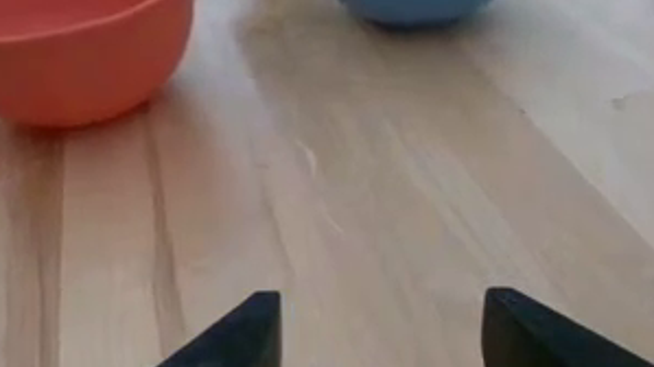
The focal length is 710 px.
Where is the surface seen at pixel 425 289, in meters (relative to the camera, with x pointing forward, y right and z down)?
(0.273, 0.037, 0.041)

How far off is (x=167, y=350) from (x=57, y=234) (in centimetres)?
9.1

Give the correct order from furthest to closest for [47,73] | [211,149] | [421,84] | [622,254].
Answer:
[421,84] > [211,149] > [47,73] > [622,254]

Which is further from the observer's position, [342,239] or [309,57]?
[309,57]

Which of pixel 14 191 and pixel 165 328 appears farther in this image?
pixel 14 191

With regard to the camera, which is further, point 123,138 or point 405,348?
point 123,138

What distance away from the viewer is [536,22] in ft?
1.47

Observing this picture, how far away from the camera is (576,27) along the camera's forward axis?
1.445ft

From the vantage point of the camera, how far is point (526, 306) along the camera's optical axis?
97 millimetres

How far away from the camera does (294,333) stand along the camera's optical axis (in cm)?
25.9

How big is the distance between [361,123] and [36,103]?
162mm

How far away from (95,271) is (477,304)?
6.07 inches

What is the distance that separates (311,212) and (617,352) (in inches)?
9.24

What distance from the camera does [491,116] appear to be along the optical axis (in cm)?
36.6

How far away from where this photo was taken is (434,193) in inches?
12.58

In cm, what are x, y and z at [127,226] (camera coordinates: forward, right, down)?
(31.3, -8.9, 1.9)

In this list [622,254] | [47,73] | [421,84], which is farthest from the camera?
[421,84]

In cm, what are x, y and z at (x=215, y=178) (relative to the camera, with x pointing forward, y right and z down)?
(33.8, -5.4, -0.2)

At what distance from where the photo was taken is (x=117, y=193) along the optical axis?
13.09 inches

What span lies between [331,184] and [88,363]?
13.3cm

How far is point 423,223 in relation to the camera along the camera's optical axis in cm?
30.4

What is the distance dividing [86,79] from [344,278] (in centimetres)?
15.9

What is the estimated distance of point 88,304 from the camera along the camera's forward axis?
0.902 ft
